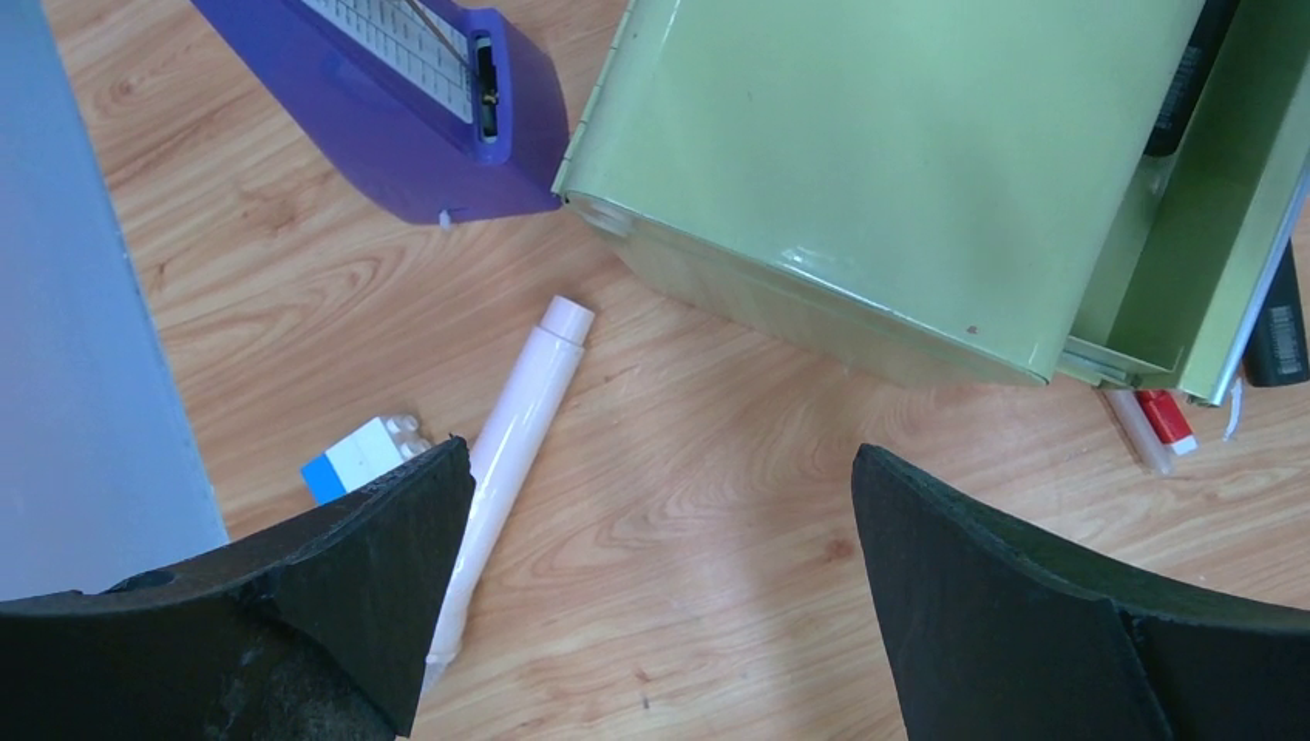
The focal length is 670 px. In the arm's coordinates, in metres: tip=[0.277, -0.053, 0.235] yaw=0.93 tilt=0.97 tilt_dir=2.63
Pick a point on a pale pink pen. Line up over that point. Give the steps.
Pale pink pen: pixel (518, 448)
Where the gripper would land: (732, 436)
Offset right in the picture ≈ -0.113 m
Offset up in the picture ≈ -0.008 m
Picture right, in the arm's axes = (cos(yaw), sin(yaw)) = (cos(0.93), sin(0.93)) = (0.598, 0.802)
Picture up, in the arm's axes = (-sin(yaw), cos(yaw)) = (-0.802, 0.598)
Move = offset right · picture right + offset up · picture up = -0.113 · (0.598, 0.802) + (-0.008) · (-0.802, 0.598) = (-0.061, -0.095) m
Target = tip + move = (0.277, -0.053) + (-0.061, -0.095) = (0.216, -0.148) m
Distance to move = √((-0.061)² + (-0.095)²) = 0.113 m
Lined up already (within 0.02 m)? 0.113 ≥ 0.02, so no
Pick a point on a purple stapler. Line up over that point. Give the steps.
Purple stapler: pixel (417, 85)
Where the gripper would land: (732, 436)
Offset right in the picture ≈ -0.127 m
Offset up in the picture ≈ 0.149 m
Picture right, in the arm's axes = (cos(yaw), sin(yaw)) = (cos(0.93), sin(0.93)) = (0.598, 0.802)
Picture up, in the arm's axes = (-sin(yaw), cos(yaw)) = (-0.802, 0.598)
Move = offset right · picture right + offset up · picture up = -0.127 · (0.598, 0.802) + 0.149 · (-0.802, 0.598) = (-0.195, -0.013) m
Target = tip + move = (0.277, -0.053) + (-0.195, -0.013) = (0.082, -0.066) m
Distance to move = √((-0.195)² + (-0.013)²) = 0.195 m
Lined up already (within 0.02 m)? 0.195 ≥ 0.02, so no
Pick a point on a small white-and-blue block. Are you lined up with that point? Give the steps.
Small white-and-blue block: pixel (359, 456)
Where the gripper would land: (732, 436)
Offset right in the picture ≈ -0.204 m
Offset up in the picture ≈ -0.015 m
Picture right, in the arm's axes = (cos(yaw), sin(yaw)) = (cos(0.93), sin(0.93)) = (0.598, 0.802)
Picture up, in the arm's axes = (-sin(yaw), cos(yaw)) = (-0.802, 0.598)
Move = offset right · picture right + offset up · picture up = -0.204 · (0.598, 0.802) + (-0.015) · (-0.802, 0.598) = (-0.110, -0.173) m
Target = tip + move = (0.277, -0.053) + (-0.110, -0.173) = (0.167, -0.226) m
Distance to move = √((-0.110)² + (-0.173)²) = 0.205 m
Lined up (within 0.02 m)? 0.205 ≥ 0.02, so no
